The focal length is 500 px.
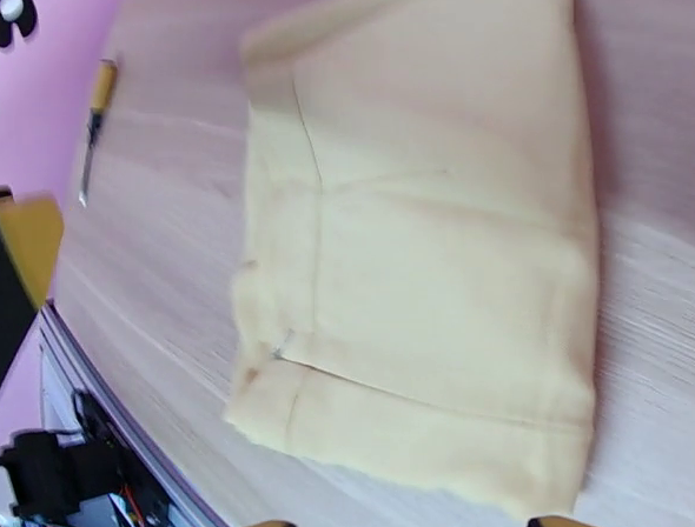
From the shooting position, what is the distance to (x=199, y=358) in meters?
0.349

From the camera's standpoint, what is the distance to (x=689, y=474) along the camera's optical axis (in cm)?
15.2

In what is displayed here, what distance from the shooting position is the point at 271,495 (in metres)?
0.304

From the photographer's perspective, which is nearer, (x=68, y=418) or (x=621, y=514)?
(x=621, y=514)

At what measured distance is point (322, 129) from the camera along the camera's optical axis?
10.43 inches

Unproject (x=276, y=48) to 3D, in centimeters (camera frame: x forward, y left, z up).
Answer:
(30.2, 5.0, 14.1)

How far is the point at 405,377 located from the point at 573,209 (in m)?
0.107

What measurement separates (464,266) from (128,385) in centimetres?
36.3

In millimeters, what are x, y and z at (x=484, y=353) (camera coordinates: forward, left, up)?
(201, -57, -37)

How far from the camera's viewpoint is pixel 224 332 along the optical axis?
0.329m

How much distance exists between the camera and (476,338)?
20.3 cm

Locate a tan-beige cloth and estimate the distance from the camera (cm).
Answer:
[427, 245], 22.2 cm

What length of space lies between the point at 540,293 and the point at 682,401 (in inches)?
2.98

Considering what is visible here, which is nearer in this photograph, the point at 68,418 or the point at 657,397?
the point at 657,397

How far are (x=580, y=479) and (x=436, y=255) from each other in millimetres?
116

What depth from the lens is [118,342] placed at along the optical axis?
0.441 m

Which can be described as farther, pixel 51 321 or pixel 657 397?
pixel 51 321

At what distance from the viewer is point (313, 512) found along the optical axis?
28.0 centimetres
